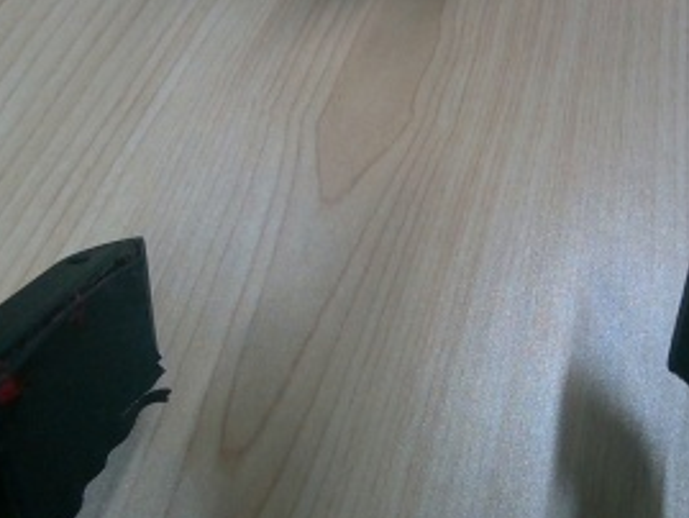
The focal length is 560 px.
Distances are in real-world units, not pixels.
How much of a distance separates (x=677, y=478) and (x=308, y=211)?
0.091m

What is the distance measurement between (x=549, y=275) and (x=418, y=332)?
3.2 centimetres

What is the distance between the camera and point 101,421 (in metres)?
0.076

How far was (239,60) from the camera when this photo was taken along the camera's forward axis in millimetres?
154

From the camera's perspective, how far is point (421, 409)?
107 millimetres

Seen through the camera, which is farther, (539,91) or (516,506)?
(539,91)

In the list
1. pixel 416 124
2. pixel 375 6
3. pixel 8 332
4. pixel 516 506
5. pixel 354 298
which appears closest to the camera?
pixel 8 332

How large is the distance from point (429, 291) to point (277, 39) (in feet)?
0.287

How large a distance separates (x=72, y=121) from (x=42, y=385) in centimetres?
10.2

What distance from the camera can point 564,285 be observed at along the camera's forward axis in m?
0.118

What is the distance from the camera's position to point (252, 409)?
0.109 m

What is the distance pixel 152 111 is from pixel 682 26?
0.495 feet

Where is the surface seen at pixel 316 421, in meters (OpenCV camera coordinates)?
(-0.005, 0.031, 0.107)

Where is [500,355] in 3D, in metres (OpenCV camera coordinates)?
(0.032, 0.019, 0.112)

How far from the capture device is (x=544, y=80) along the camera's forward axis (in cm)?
14.7

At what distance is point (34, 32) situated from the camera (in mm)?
163

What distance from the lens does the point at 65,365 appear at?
6.8 cm

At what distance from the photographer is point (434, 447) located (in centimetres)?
10.4

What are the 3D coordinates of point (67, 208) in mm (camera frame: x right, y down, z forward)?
(-65, -12, 133)

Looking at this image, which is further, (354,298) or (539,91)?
(539,91)

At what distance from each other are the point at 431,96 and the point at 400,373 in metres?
0.075

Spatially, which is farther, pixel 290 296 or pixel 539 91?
pixel 539 91

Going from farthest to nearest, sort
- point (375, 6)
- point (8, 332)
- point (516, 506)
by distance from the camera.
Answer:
point (375, 6) → point (516, 506) → point (8, 332)
